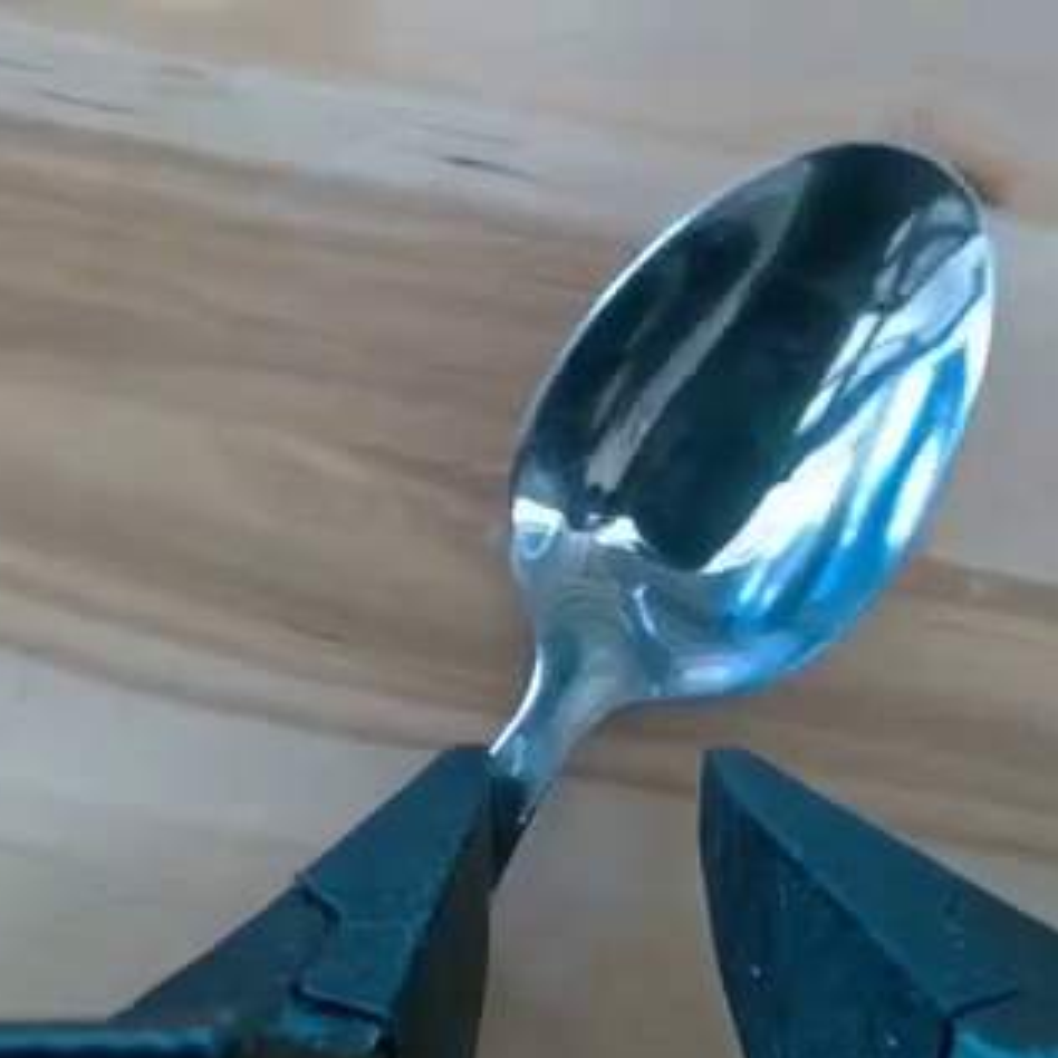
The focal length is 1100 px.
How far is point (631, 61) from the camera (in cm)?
13.4
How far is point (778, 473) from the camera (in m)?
0.11
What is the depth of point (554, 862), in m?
0.12
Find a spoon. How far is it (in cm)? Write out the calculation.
Position in the image: (754, 400)
Edge pixels: (537, 396), (860, 611)
Size in the image = √((860 − 537)² + (611 − 396)²) = 388 px
True size ≈ 4.1 cm
Depth = focal length × true size ÷ size in the image = 1100 × 4.1 ÷ 388 = 11.6 cm
